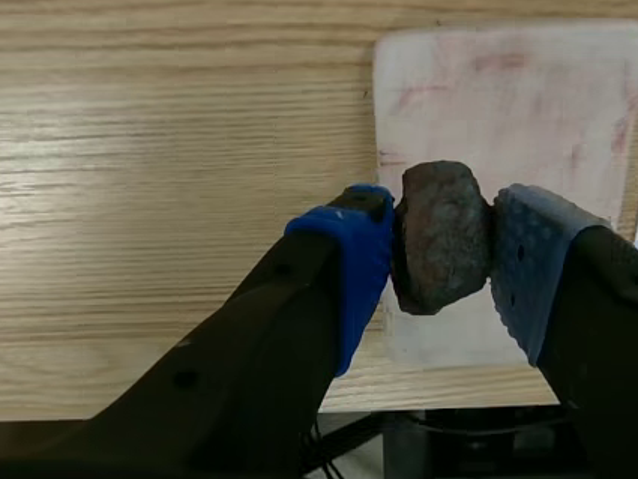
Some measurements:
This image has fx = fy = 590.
Question: Is the mineral small enough across to fit a 10 mm opening?
Answer: Nope

Question: Estimate the distance between the camera and the mineral. Use mm. A rough figure will do.
Answer: 126

Question: How far from the camera would you say the streak plate is? Use mm. A rough figure will do.
Answer: 139

Question: How far off is the wood-grain worktop from whoever took this picture? Use mm. A rough figure will do.
Answer: 139

Question: What's the span of the mineral along its longest direction? Use mm. A rough figure will do.
Answer: 33

